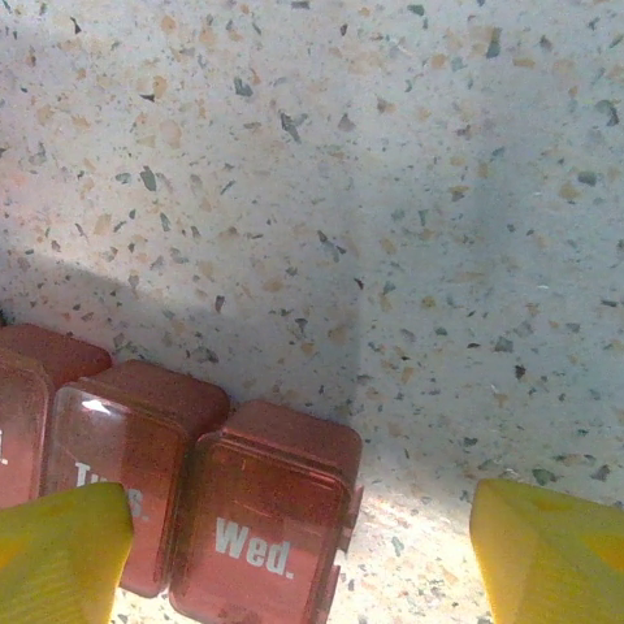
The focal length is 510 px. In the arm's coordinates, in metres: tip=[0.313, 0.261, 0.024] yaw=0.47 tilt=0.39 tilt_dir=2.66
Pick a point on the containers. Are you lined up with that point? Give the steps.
Containers: at (133, 480)
Spot straight below the gripper: (298, 506)
Gap right in the picture ≈ -0.028 m
Gap up in the picture ≈ 0.005 m
Picture right, in the arm's axes = (cos(yaw), sin(yaw)) = (cos(0.47), sin(0.47)) = (0.892, 0.453)
Picture up, in the arm's axes = (-sin(yaw), cos(yaw)) = (-0.453, 0.892)
Move = gap right × picture right + gap up × picture up = -0.028 × (0.892, 0.453) + 0.005 × (-0.453, 0.892) = (-0.027, -0.008) m
New position = tip + move = (0.313, 0.261) + (-0.027, -0.008) = (0.286, 0.253) m
Distance to move = √((-0.027)² + (-0.008)²) = 0.028 m
Lined up (within 0.02 m)? 0.028 ≥ 0.02, so no
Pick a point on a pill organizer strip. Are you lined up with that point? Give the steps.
Pill organizer strip: at (133, 449)
Spot straight below the gripper: (298, 506)
Gap right in the picture ≈ -0.028 m
Gap up in the picture ≈ 0.012 m
Picture right, in the arm's axes = (cos(yaw), sin(yaw)) = (cos(0.47), sin(0.47)) = (0.892, 0.453)
Picture up, in the arm's axes = (-sin(yaw), cos(yaw)) = (-0.453, 0.892)
Move = gap right × picture right + gap up × picture up = -0.028 × (0.892, 0.453) + 0.012 × (-0.453, 0.892) = (-0.030, -0.002) m
New position = tip + move = (0.313, 0.261) + (-0.030, -0.002) = (0.283, 0.259) m
Distance to move = √((-0.030)² + (-0.002)²) = 0.030 m
Lined up (within 0.02 m)? 0.030 ≥ 0.02, so no
